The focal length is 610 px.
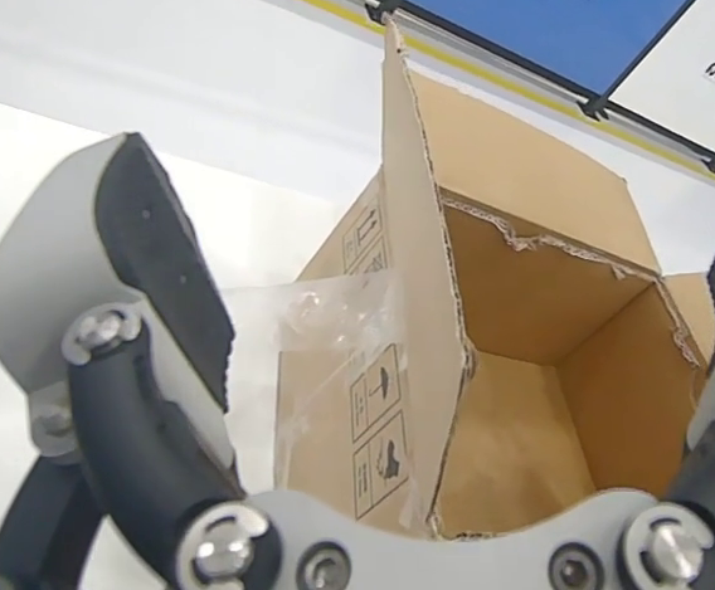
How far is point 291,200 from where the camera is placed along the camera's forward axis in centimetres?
58.7

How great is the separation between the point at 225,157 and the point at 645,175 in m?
2.410

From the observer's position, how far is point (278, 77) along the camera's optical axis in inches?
71.57

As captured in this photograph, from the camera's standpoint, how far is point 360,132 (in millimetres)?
1874

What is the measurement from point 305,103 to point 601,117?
2.123m

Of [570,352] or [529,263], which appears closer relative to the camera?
[529,263]

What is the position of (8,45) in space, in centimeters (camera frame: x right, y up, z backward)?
(-79.3, 55.2, -135.4)

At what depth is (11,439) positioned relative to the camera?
1.222 ft

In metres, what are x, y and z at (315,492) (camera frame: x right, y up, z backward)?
(-0.022, -0.108, -0.370)

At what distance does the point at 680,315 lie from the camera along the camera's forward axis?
51.4cm

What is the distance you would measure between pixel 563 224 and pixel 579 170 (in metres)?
0.092

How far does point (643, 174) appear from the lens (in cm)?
301.2

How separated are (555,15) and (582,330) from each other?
2560 millimetres

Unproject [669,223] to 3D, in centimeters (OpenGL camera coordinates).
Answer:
(151.3, 31.9, -276.5)

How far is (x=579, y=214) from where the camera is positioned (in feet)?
1.673

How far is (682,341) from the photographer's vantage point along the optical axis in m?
0.505

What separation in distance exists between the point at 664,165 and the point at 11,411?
3595 millimetres

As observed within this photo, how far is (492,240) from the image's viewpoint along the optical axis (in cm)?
47.3

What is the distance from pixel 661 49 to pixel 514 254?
10.184ft
